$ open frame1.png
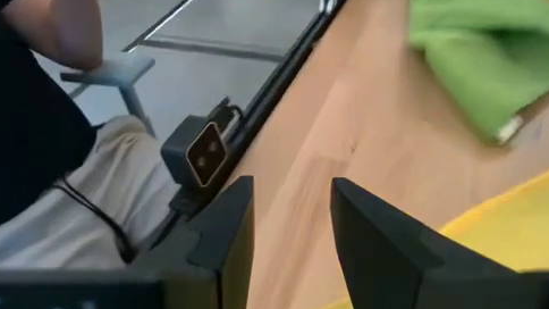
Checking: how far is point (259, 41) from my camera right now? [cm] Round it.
208 cm
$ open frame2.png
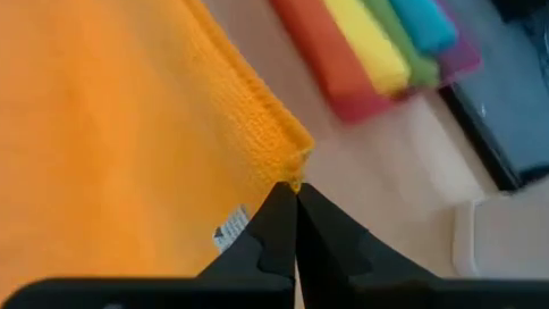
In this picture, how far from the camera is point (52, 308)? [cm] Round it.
3 cm
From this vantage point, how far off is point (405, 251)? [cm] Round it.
35 cm
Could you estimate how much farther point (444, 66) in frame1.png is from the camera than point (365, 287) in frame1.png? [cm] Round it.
26 cm
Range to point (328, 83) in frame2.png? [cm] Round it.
38 cm
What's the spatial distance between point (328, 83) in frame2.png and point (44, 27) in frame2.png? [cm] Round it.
26 cm
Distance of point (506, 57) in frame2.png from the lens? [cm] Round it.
228 cm
